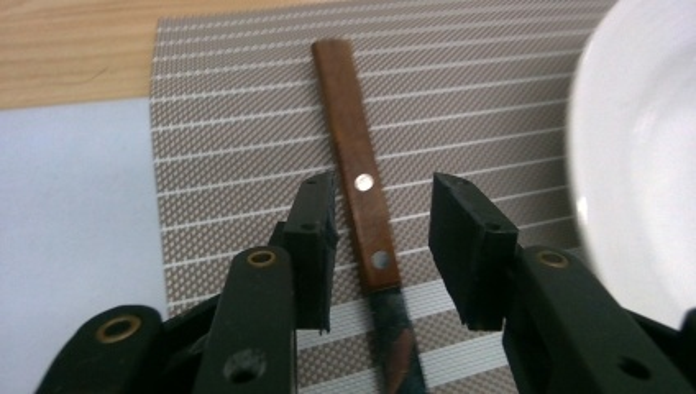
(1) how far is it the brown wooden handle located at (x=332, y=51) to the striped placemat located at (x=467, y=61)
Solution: ~6.5 cm
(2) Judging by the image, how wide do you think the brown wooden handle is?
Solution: ~1.3 cm
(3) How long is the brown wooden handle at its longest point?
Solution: ~9.9 cm
